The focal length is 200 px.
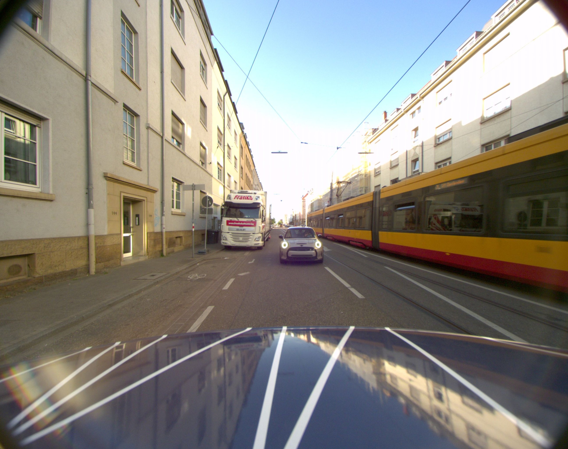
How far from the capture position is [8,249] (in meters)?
3.91

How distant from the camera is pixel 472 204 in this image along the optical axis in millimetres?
7650

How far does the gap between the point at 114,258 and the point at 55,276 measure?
1.73m

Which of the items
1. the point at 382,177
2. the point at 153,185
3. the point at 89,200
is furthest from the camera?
the point at 382,177

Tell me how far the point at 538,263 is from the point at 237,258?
371 inches

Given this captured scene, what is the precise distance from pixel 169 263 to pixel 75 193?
385cm

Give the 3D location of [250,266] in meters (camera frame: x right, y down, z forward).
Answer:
(-1.39, 1.61, 7.97)

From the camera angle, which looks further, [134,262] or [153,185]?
[153,185]

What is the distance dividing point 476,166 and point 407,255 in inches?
144

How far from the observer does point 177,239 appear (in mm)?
10595

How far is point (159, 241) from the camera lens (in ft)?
29.3

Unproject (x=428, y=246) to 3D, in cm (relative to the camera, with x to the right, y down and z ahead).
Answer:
(470, 64, 654)

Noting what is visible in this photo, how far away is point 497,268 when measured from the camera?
4501mm

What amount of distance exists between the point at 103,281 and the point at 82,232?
4.72 ft

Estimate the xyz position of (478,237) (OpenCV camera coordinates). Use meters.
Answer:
(4.79, 0.26, 4.94)

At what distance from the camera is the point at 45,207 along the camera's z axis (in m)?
4.51

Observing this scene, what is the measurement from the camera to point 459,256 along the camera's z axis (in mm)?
5443

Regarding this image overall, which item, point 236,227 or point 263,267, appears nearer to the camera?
point 263,267

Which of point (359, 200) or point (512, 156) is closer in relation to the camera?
point (512, 156)

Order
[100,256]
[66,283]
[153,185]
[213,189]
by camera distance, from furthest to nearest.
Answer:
[213,189]
[153,185]
[100,256]
[66,283]

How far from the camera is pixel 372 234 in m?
10.3

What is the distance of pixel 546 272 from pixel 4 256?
10.2 m

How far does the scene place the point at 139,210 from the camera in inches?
306
